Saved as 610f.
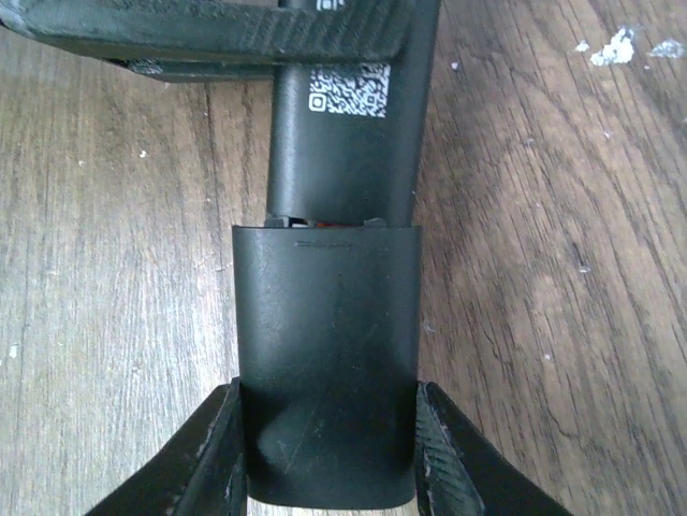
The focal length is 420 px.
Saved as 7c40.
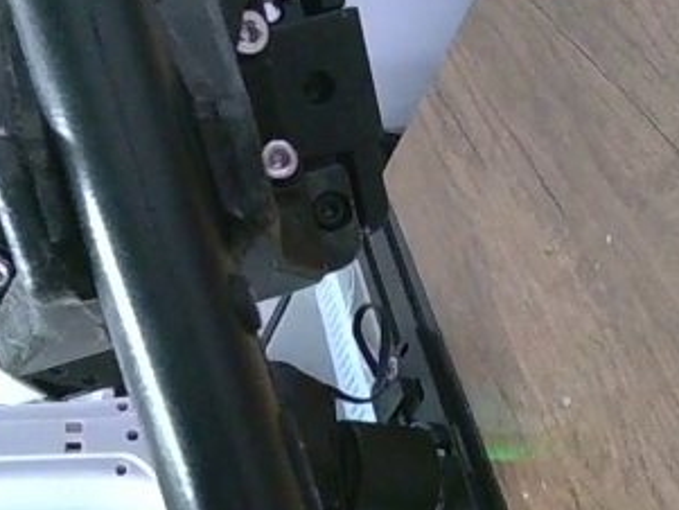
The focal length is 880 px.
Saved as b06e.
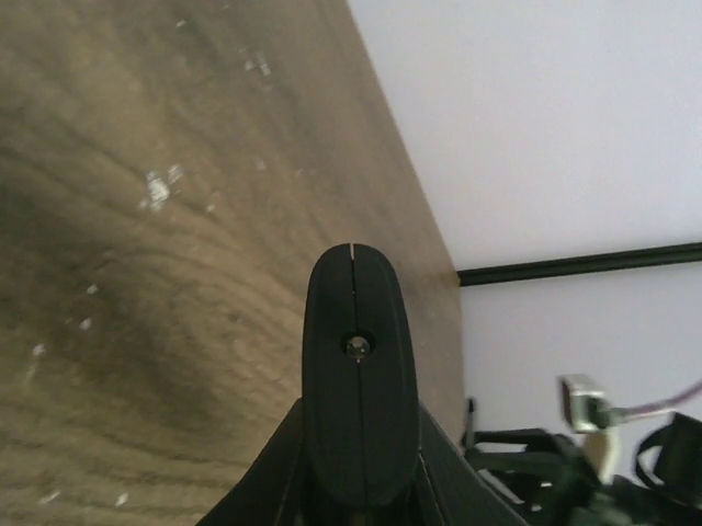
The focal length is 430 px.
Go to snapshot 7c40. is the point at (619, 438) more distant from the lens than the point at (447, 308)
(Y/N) N
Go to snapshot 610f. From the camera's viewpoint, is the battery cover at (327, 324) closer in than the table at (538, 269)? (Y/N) Y
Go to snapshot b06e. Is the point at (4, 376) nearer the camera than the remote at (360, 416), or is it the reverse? The remote at (360, 416)
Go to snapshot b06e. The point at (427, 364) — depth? 57.7 cm
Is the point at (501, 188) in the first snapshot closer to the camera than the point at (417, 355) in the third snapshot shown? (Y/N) Y
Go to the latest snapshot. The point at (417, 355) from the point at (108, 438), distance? 43.0 cm
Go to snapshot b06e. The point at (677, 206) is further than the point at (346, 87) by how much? 33.8 cm
